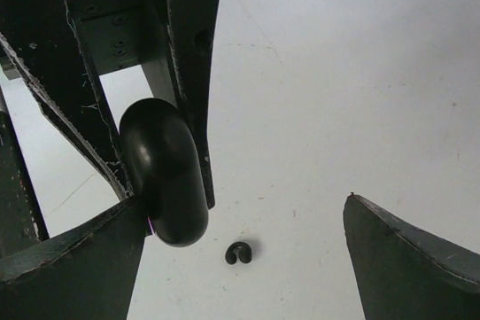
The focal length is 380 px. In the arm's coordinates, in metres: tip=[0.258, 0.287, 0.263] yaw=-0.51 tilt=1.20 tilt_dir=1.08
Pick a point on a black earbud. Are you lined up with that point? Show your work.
Black earbud: pixel (238, 251)
Where the gripper would land, going straight down: (255, 251)
Error right in the image ≈ -0.017 m
Error up in the image ≈ 0.000 m
Image right, in the arm's axes = (cos(yaw), sin(yaw)) = (cos(-0.51), sin(-0.51)) = (0.873, -0.488)
Image up, in the arm's axes = (-sin(yaw), cos(yaw)) = (0.488, 0.873)
Move = error right * image right + error up * image up = -0.017 * (0.873, -0.488) + 0.000 * (0.488, 0.873) = (-0.015, 0.008) m
Target = tip + move = (0.258, 0.287) + (-0.015, 0.008) = (0.243, 0.295) m
Distance to move = sqrt((-0.015)^2 + 0.008^2) = 0.017 m
Lined up (within 0.02 m)? 0.017 < 0.02, so yes
